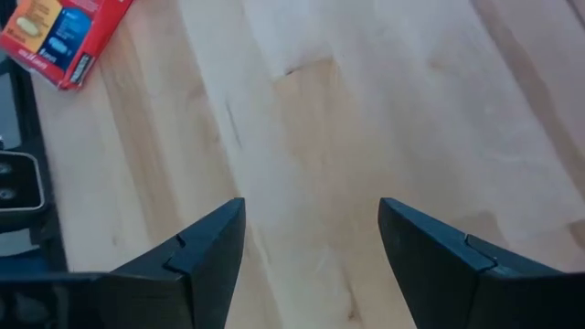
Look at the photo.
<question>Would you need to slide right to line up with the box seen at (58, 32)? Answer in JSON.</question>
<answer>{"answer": false}</answer>
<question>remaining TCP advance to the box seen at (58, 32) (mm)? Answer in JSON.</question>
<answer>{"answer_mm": 150}</answer>
